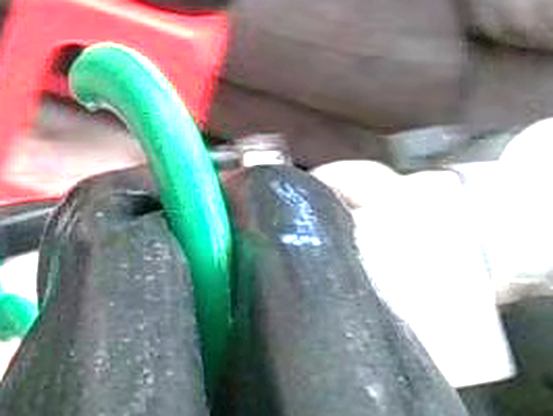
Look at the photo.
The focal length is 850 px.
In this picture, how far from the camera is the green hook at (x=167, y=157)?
Roughly 8.1 centimetres
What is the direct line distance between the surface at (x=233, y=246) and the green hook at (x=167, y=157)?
Roughly 1.1 centimetres
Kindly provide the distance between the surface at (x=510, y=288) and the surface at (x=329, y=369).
Roughly 26.9 centimetres
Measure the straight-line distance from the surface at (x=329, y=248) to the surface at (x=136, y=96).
Roughly 2.6 centimetres
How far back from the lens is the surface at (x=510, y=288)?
Roughly 32.1 centimetres
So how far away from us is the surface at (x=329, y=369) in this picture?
Roughly 6.4 centimetres
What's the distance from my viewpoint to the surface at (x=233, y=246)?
Roughly 7.9 centimetres
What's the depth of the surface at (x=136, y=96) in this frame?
Roughly 8.6 centimetres
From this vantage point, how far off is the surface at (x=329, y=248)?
Roughly 7.5 centimetres
